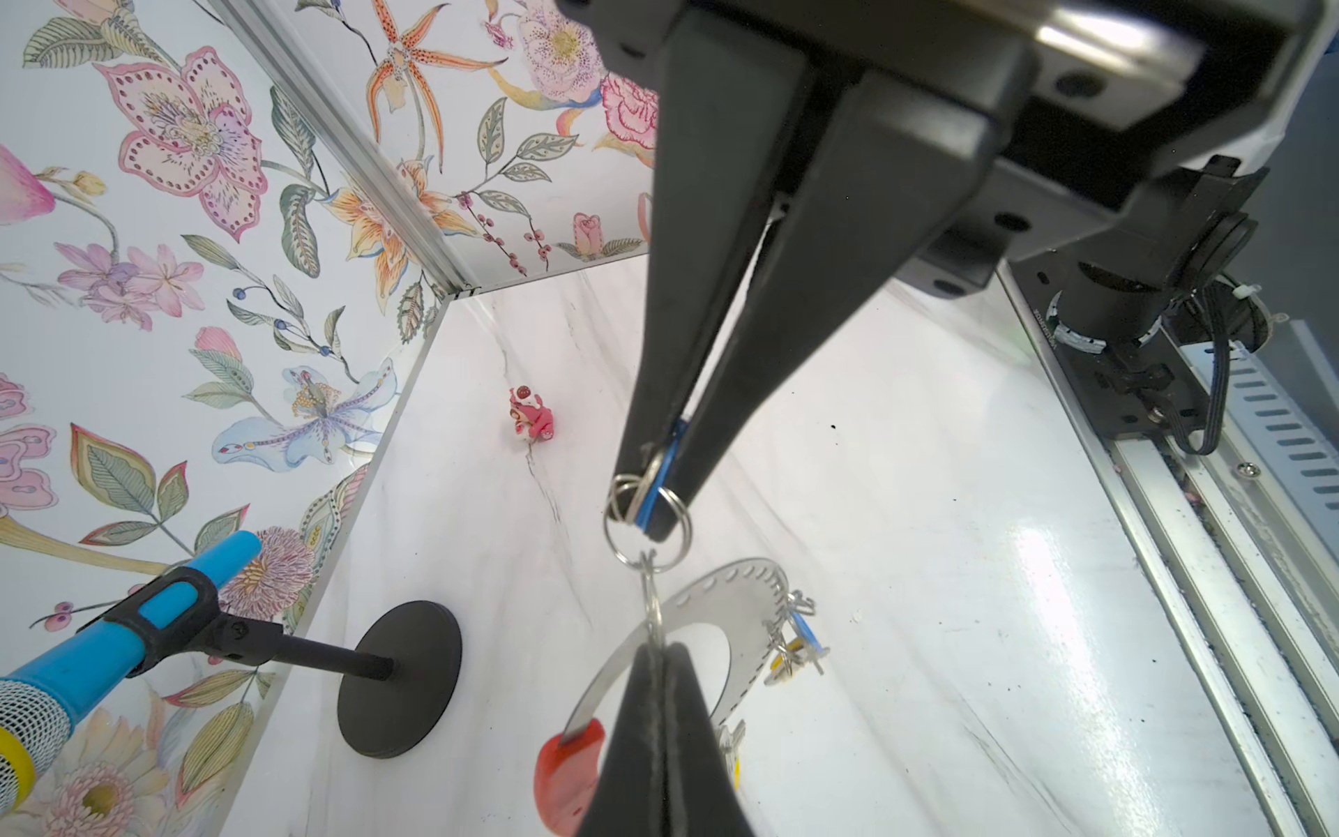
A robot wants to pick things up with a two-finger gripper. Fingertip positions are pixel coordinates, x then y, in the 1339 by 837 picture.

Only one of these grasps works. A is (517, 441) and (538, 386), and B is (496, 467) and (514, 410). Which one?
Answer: A

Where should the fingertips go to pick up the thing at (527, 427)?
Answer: [[511, 430], [550, 395]]

